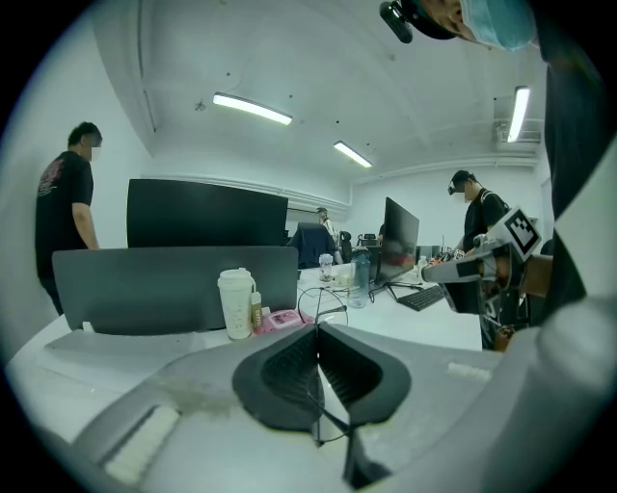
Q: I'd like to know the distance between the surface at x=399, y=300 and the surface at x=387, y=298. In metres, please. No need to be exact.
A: 0.07
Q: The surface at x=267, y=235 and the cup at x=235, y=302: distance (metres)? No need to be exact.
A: 0.34
